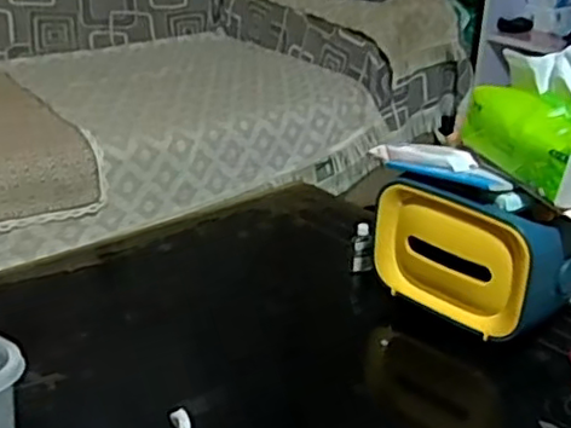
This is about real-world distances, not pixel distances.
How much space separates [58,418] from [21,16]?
1588mm

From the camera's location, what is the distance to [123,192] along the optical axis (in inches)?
57.02

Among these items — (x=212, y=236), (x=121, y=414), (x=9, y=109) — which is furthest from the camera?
(x=9, y=109)

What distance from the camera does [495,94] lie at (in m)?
0.701

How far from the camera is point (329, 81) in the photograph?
1.925 meters

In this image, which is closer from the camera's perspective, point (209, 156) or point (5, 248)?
point (5, 248)

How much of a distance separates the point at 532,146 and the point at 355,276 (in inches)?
11.24

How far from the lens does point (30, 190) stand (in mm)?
1340

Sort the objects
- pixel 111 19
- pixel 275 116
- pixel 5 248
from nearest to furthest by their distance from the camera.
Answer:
pixel 5 248, pixel 275 116, pixel 111 19

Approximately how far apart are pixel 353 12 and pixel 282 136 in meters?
0.514

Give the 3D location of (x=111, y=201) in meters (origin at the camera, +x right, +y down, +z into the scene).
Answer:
(-0.315, -0.023, 1.441)

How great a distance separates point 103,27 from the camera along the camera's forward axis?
2126 millimetres

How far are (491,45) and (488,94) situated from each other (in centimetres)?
152.7

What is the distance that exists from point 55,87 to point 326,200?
871mm

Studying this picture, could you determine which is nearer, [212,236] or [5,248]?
[212,236]

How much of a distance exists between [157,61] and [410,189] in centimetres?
141.8

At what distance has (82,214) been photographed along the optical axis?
1410 millimetres

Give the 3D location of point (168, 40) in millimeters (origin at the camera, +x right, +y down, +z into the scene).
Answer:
(-330, -497, 2250)

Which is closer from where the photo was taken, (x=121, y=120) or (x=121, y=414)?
(x=121, y=414)

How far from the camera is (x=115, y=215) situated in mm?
1452

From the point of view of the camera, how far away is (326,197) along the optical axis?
104.4 centimetres

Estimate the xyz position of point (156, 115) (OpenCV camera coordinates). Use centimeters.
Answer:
(-25.6, -19.8, 157.7)

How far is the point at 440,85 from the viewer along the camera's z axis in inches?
83.11
